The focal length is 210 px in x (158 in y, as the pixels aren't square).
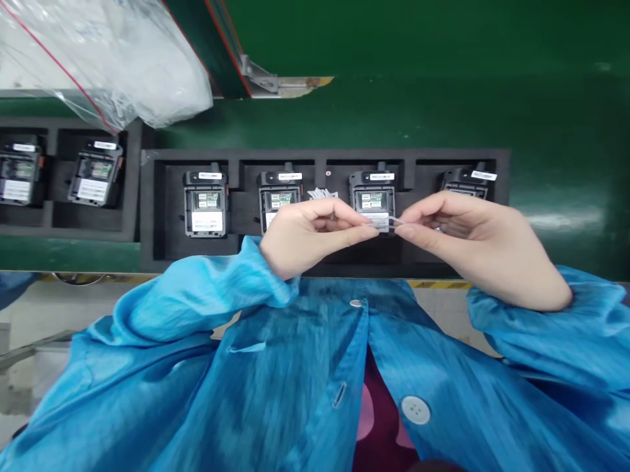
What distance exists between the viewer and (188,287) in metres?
0.179

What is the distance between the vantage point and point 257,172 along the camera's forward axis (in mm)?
296

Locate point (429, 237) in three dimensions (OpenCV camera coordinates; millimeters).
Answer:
(85, 1, 156)

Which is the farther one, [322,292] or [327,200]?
[322,292]

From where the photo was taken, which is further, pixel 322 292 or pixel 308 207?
pixel 322 292

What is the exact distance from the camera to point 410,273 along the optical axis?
309 millimetres

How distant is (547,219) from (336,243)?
0.349 meters

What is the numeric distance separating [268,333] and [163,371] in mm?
95

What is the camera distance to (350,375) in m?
0.170

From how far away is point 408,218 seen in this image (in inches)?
6.56

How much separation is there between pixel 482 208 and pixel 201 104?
13.68 inches

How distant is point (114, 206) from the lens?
0.291 m

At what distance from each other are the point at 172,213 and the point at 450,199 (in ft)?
1.113

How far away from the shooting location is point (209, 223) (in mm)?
283

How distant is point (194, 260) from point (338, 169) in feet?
0.782

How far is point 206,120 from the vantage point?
322 mm

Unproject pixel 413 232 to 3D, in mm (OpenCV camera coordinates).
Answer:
(75, -4, 160)

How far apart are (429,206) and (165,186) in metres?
0.343

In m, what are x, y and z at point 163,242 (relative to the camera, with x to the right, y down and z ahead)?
(-0.226, 0.014, 0.298)

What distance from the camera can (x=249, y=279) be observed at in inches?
6.33
